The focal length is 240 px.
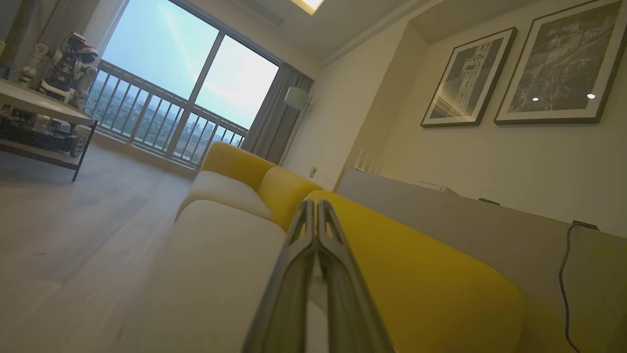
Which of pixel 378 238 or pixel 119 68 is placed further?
pixel 119 68

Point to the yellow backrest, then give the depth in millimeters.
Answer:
[431,274], 633 millimeters

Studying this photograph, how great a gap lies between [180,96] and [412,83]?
299.5cm

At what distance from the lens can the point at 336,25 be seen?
2.781 meters

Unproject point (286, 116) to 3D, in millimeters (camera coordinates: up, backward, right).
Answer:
(1072, -3657, -415)

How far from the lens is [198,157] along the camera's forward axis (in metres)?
3.477

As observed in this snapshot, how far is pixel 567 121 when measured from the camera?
3.200 ft

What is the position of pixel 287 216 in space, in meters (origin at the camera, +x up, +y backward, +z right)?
(-0.197, -1.579, -0.172)

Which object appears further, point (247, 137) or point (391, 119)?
point (247, 137)

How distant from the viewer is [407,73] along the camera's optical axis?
2023mm

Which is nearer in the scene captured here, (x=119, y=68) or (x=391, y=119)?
(x=391, y=119)

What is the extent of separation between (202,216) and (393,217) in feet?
2.998

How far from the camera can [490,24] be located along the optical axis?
157.3cm

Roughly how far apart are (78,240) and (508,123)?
7.132ft

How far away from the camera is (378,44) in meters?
2.283

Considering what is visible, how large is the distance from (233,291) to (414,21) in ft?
7.744

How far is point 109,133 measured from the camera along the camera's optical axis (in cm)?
299.1

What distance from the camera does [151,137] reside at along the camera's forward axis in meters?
3.212
